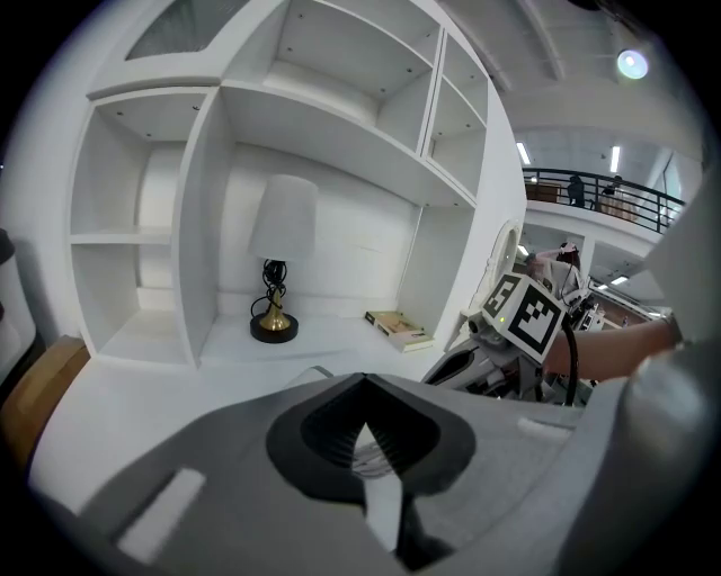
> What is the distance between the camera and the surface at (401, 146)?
About 28.1 centimetres
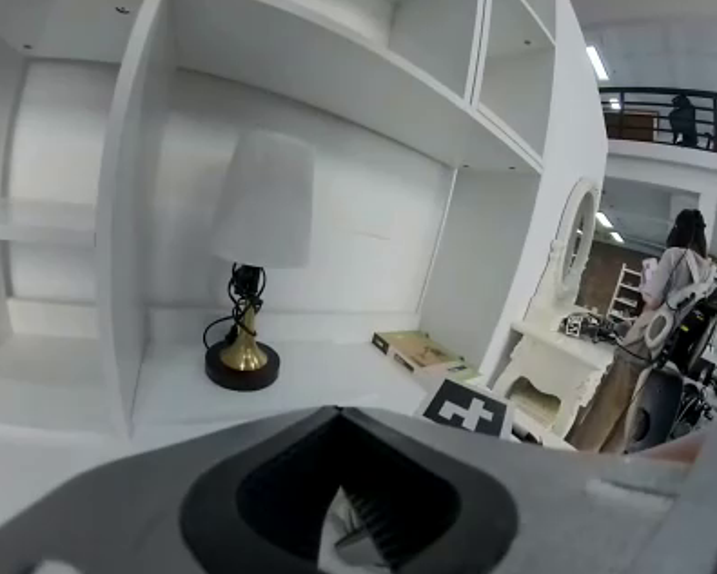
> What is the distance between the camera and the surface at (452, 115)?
About 36.9 centimetres
